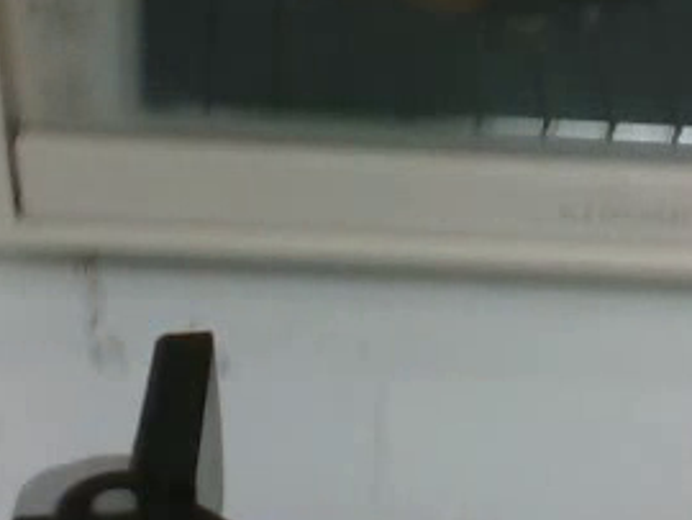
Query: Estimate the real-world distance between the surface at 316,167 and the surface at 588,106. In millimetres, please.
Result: Just about 85 millimetres.
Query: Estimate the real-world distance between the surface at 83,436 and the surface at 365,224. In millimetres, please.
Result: Just about 112 millimetres.
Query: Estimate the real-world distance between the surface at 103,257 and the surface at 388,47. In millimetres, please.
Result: Just about 143 millimetres.
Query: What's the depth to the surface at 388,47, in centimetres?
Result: About 44.3 centimetres.
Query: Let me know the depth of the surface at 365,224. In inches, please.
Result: That's 19.8 inches.
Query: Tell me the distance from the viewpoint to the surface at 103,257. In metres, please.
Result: The camera is 0.531 metres from the surface at 103,257.
